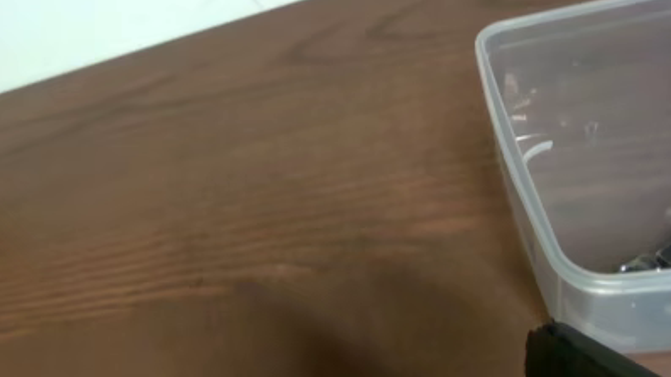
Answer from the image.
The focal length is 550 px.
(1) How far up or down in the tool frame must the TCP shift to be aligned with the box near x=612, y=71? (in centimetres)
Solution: Down 3.8 centimetres
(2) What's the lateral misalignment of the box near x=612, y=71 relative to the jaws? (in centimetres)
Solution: Right 23.5 centimetres
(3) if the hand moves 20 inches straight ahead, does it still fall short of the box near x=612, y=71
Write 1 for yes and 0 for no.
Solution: 0
